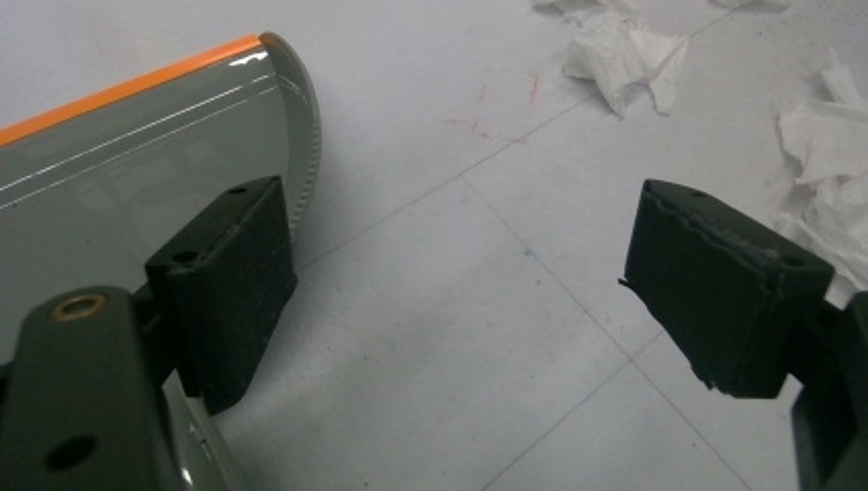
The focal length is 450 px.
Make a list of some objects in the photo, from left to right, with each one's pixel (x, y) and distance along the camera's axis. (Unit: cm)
crumpled white tissue: [615, 50], 19.2 cm
crumpled white tissue: [830, 140], 18.7 cm

